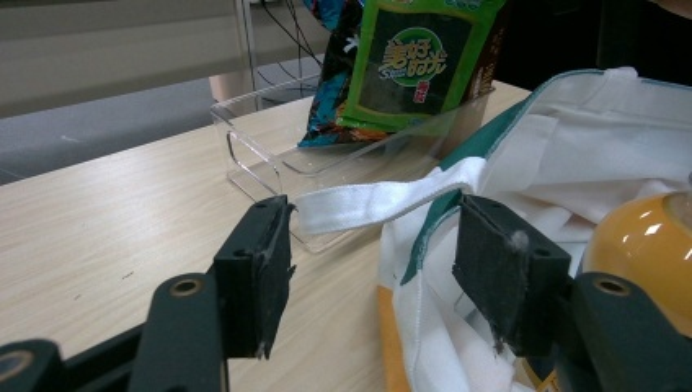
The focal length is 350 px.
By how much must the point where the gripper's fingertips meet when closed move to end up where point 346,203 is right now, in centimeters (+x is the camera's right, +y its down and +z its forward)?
(-1.0, -0.3, 6.7)

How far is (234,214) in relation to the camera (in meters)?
0.32

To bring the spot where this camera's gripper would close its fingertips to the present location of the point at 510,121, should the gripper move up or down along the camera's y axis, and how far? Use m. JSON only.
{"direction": "up", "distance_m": 0.043}

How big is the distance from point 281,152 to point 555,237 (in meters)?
0.28

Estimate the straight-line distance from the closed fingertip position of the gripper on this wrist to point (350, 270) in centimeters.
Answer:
16.7

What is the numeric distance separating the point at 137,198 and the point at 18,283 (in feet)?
0.36

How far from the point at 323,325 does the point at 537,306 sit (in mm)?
182

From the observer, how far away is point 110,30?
118.1 centimetres

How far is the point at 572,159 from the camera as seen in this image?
0.27m

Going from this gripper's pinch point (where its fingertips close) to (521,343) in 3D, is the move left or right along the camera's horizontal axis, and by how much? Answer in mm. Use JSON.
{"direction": "right", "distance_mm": 27}

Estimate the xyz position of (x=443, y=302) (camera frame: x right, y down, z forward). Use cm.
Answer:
(6.0, 6.5, 21.4)

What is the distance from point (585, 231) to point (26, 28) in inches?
58.24

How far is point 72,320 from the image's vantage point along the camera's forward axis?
23.3 centimetres

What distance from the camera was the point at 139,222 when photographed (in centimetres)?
31.0

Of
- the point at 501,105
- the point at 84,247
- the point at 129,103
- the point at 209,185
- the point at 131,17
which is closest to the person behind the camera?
the point at 84,247

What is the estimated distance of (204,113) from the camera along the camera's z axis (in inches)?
75.91

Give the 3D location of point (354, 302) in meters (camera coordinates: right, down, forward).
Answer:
(0.007, 0.076, 0.248)

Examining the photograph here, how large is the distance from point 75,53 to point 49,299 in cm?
125.7

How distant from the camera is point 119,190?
1.138ft

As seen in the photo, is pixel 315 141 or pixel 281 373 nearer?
pixel 281 373

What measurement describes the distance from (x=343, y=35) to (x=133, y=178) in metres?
0.26

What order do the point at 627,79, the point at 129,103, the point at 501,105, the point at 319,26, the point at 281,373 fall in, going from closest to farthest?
1. the point at 281,373
2. the point at 627,79
3. the point at 501,105
4. the point at 319,26
5. the point at 129,103

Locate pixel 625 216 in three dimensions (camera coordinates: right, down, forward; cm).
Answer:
(10.4, 0.8, 13.0)

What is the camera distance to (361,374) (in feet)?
0.68

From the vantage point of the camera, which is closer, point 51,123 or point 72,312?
point 72,312

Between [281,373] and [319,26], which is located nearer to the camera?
[281,373]

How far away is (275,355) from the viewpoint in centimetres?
21.7
